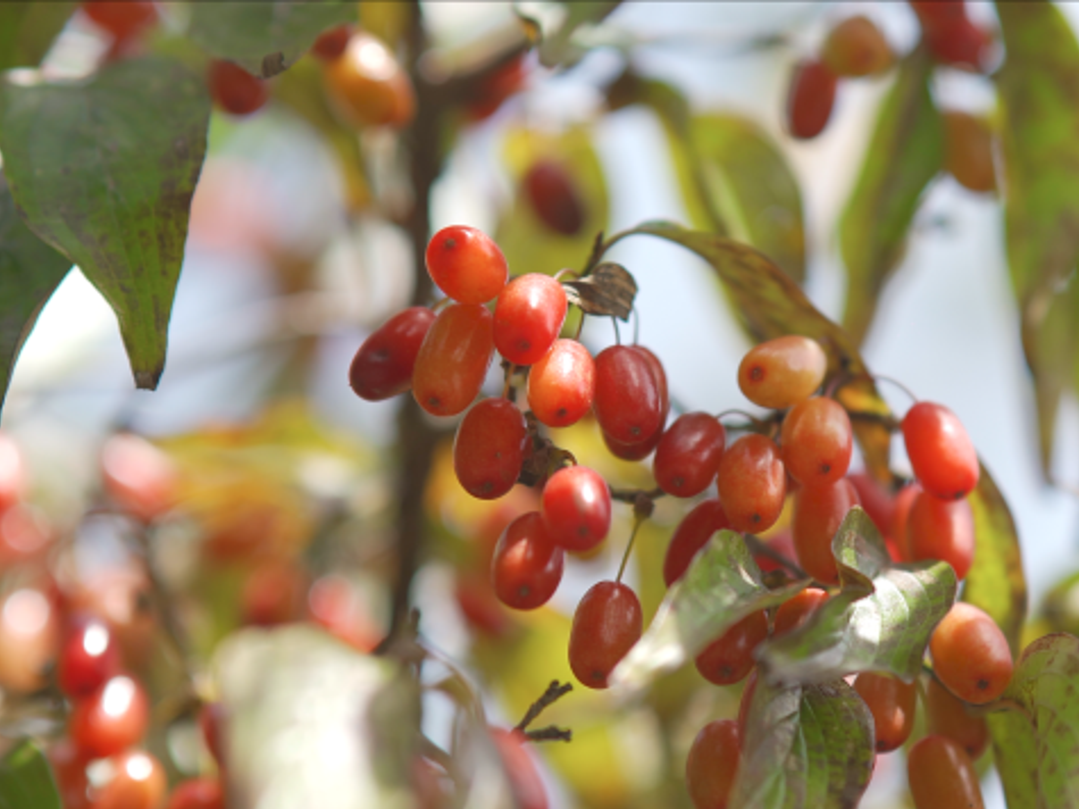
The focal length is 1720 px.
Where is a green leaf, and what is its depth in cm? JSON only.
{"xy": [110, 182], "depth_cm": 22.8}
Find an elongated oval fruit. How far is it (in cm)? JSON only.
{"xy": [946, 791], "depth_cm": 22.6}
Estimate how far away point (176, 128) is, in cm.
23.5
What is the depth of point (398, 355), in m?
0.230
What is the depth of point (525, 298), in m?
0.223
